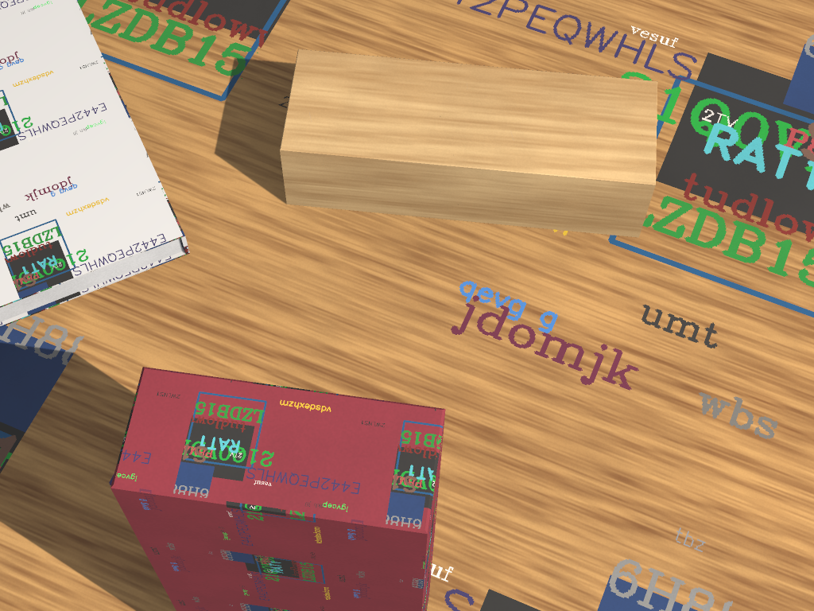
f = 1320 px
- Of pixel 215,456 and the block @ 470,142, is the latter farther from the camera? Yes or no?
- yes
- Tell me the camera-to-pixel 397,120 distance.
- 0.60m
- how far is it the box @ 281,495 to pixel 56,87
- 0.35m
